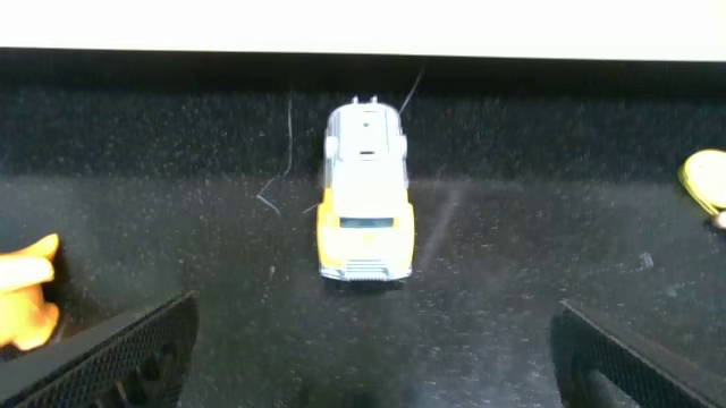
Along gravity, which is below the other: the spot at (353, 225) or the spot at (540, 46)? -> It's the spot at (353, 225).
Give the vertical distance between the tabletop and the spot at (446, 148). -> Its height is 0.0 cm.
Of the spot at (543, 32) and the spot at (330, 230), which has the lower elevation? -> It's the spot at (330, 230).
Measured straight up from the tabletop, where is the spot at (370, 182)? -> Its height is 6.7 cm.
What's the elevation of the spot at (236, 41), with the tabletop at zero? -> It's 9.1 cm up.
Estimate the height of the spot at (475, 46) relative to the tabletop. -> Its height is 9.1 cm.
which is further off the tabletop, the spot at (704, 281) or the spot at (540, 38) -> It's the spot at (540, 38).
